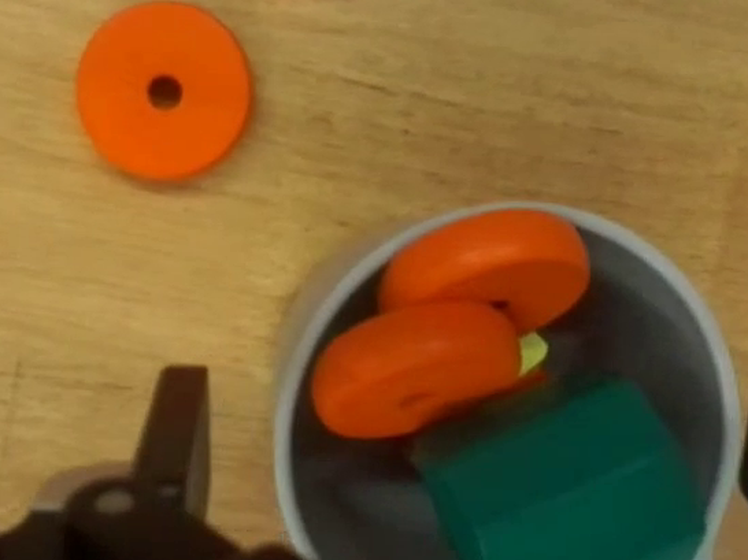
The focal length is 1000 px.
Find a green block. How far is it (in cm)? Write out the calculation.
Location: (571, 508)
Edge pixels: (458, 558), (684, 457)
Apparent size = sqrt((684 - 458)^2 + (558 - 457)^2) = 248 px
True size: about 4.4 cm
Distance = focal length * true size / apparent size = 1000 * 4.4 / 248 = 17.7 cm
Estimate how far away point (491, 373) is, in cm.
18.6
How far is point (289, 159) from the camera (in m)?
0.226
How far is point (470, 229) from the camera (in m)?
0.177
